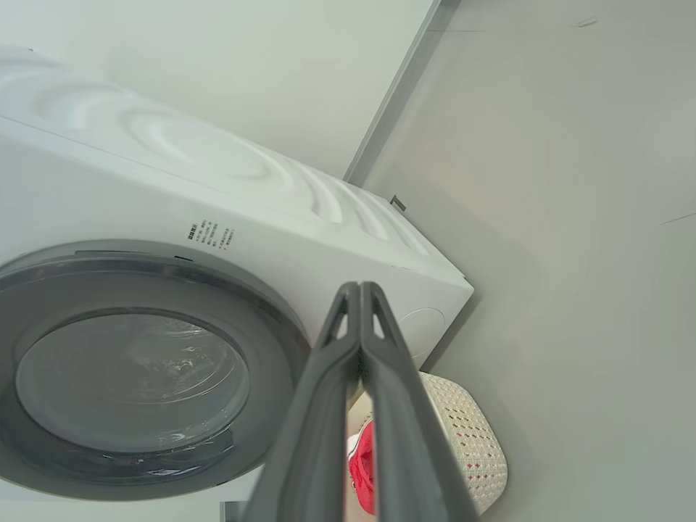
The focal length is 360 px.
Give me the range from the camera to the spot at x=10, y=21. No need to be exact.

0.73 metres

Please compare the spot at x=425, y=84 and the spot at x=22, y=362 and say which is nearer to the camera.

the spot at x=22, y=362

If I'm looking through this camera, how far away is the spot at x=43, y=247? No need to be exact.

0.39 metres

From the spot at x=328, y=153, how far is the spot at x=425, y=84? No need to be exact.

0.33 metres

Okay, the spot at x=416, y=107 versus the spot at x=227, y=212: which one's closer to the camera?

the spot at x=227, y=212

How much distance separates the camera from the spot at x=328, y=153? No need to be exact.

1.03 metres

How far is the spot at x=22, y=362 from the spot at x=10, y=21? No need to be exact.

0.77 metres

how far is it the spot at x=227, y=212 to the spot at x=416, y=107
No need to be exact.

0.78 metres

